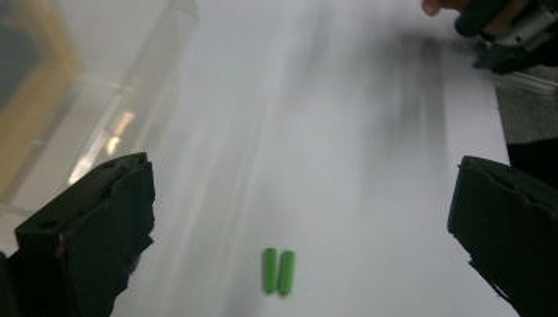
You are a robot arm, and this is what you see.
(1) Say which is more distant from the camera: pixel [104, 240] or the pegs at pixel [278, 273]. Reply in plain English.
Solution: Of pixel [104, 240] and the pegs at pixel [278, 273], the more remote from the camera is the pegs at pixel [278, 273].
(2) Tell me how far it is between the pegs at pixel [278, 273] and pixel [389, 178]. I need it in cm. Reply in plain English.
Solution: The vector from the pegs at pixel [278, 273] to pixel [389, 178] has a length of 11cm.
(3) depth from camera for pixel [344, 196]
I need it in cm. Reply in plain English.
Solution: The distance between the camera and pixel [344, 196] comes out to 24cm.
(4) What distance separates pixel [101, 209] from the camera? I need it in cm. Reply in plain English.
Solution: Pixel [101, 209] has a depth from the camera of 7cm.
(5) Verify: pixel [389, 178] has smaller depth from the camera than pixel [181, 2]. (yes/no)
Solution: No.
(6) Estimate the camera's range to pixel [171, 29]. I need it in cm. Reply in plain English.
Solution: Judging by eye, pixel [171, 29] is 15cm from the camera.
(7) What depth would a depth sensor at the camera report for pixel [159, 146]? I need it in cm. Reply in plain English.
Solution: Pixel [159, 146] is at a depth of 23cm.
